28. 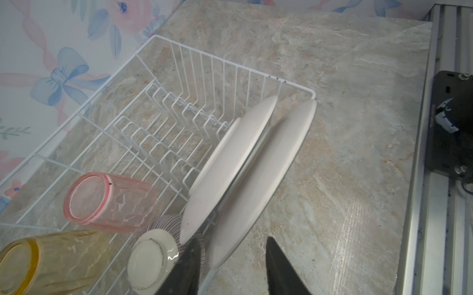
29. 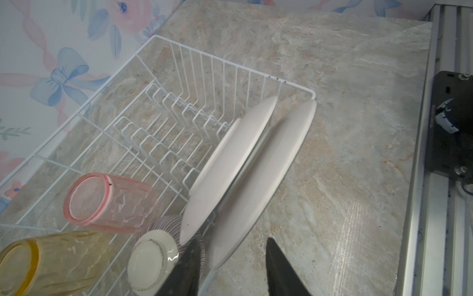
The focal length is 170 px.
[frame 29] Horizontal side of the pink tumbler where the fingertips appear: right
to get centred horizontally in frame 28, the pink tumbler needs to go right.
